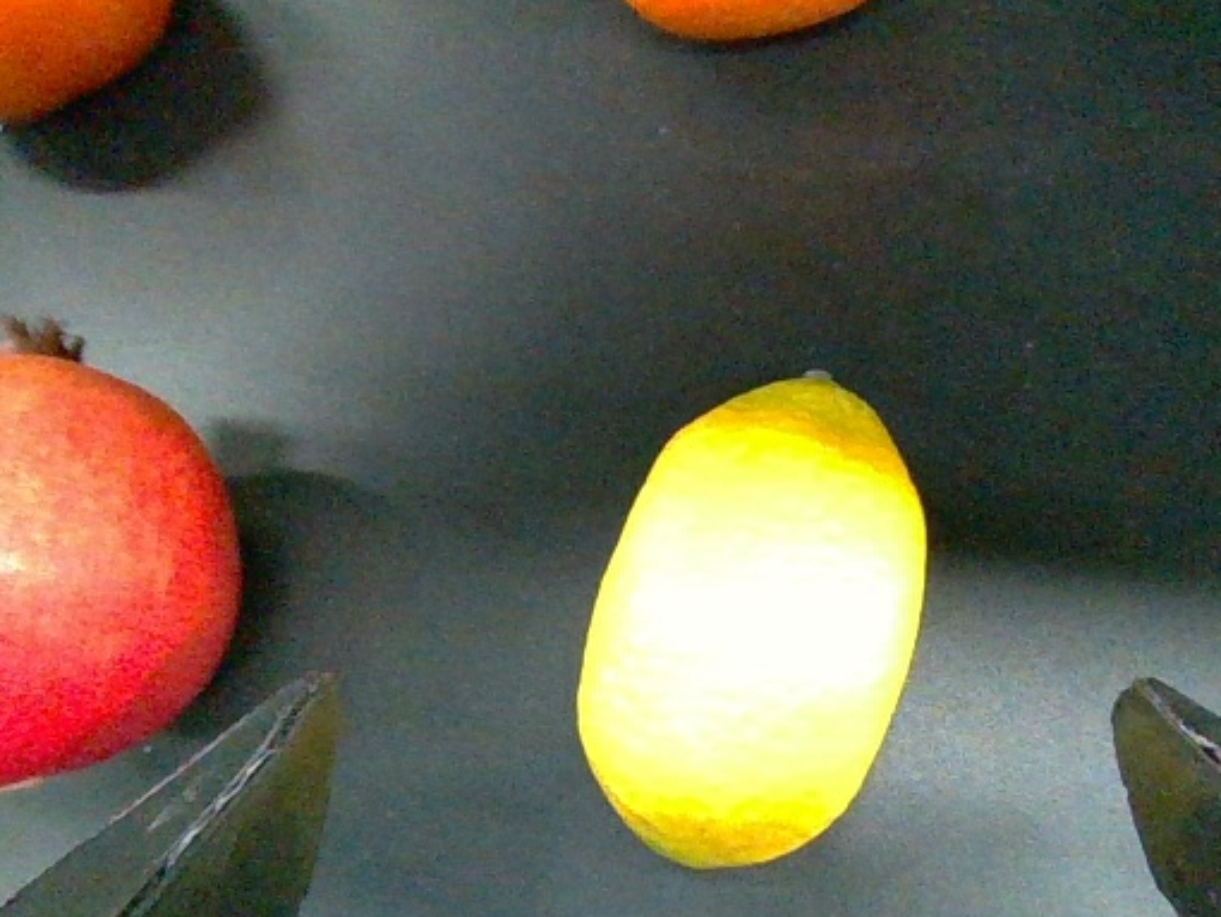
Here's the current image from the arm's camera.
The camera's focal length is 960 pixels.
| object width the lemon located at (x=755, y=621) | 4.9 cm |
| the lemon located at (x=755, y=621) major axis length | 8.2 cm |
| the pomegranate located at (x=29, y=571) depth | 14.7 cm |
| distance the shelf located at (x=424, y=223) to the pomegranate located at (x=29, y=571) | 13.0 cm |
